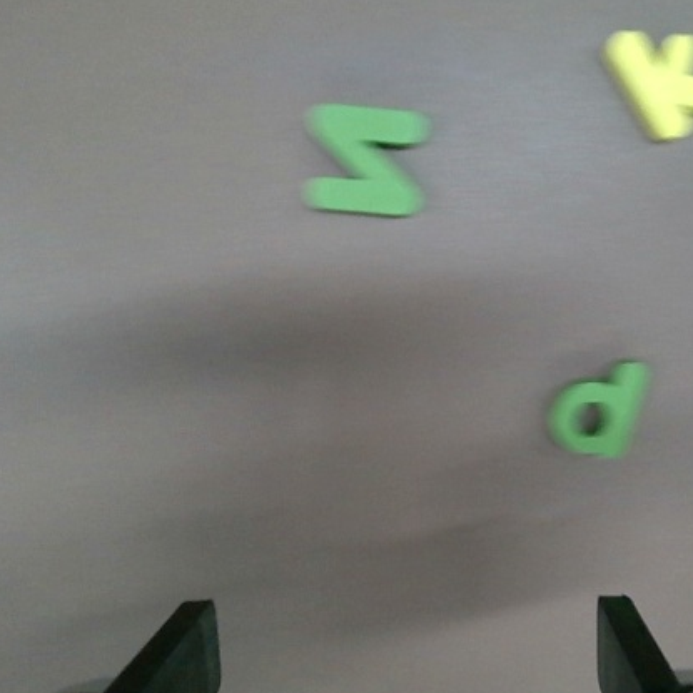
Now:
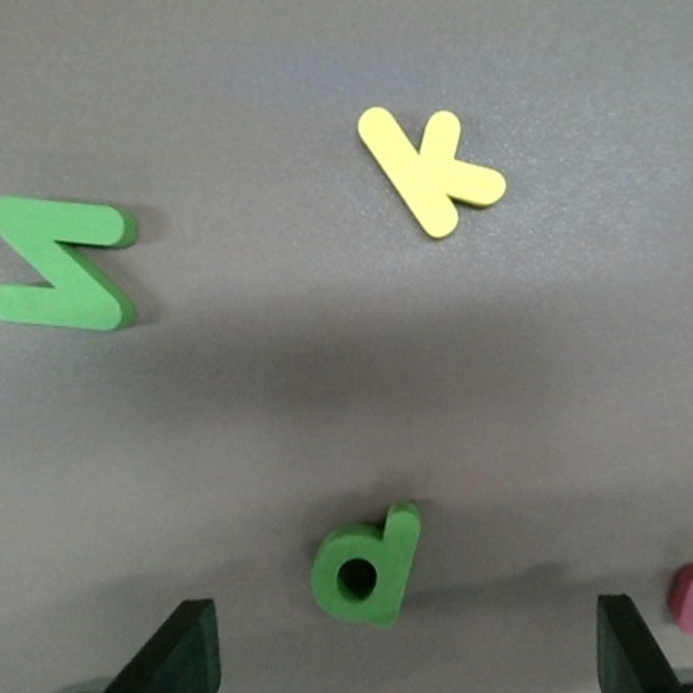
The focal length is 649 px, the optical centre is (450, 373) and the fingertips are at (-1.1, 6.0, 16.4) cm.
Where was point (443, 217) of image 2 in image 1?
[670, 124]
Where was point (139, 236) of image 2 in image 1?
[430, 137]
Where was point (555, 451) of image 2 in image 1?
out of view
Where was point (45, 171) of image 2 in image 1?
[352, 84]
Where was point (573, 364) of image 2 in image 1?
out of view
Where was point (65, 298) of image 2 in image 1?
[369, 188]
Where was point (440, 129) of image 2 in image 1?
[674, 49]
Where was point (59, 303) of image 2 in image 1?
[364, 192]
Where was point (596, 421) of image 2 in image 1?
out of view
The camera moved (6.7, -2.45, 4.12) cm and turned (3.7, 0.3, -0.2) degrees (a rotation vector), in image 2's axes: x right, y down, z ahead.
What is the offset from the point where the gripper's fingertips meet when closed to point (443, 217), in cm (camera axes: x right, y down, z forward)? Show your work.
Match in image 1: (670, 124)
Lens distortion: small
With the camera's turn undone = (670, 124) rotated by (-3.7, -0.3, 0.2) degrees = (662, 172)
Parallax in x = 662 - 443 = 219 px
Pixels from centre = 662 - 450 = 212 px
Depth = (focal length * move right - pixels from centre * move ahead) / parallax = (649 * 6.7 - 212 * 4.12) / 219 = (4348.3 - 873.44) / 219 = 3474.86 / 219 = 15.9 cm
Right of the camera = (x - centre x) * depth / focal length = (443 - 450) * 15.9 / 649 = -0.2 cm
Down from the camera = (y - centre y) * depth / focal length = (217 - 373) * 15.9 / 649 = -3.8 cm
Offset = (right, down, depth) - fingertips = (-0.2, -3.8, 15.9) - (-1.1, 6.0, 16.4) = (0.9, -9.8, -0.5) cm
If I closed now, would that point be between the fingertips? no
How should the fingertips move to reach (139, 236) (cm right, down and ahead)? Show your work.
Match in image 1: (430, 137)
Lens distortion: small
With the camera's turn undone = (430, 137) rotated by (-3.7, -0.3, 0.2) degrees = (428, 183)
Parallax in x = 428 - 139 = 289 px
Pixels from centre = 428 - 450 = -22 px
Depth = (focal length * move right - pixels from centre * move ahead) / parallax = (649 * 6.7 - (-22) * 4.12) / 289 = (4348.3 - (-90.64)) / 289 = 4438.94 / 289 = 15.4 cm
Right of the camera = (x - centre x) * depth / focal length = (139 - 450) * 15.4 / 649 = -7.4 cm
Down from the camera = (y - centre y) * depth / focal length = (236 - 373) * 15.4 / 649 = -3.3 cm
Offset = (right, down, depth) - fingertips = (-7.4, -3.3, 15.4) - (-1.1, 6.0, 16.4) = (-6.3, -9.3, -1.0) cm
If I closed now, would that point be between the fingertips? no
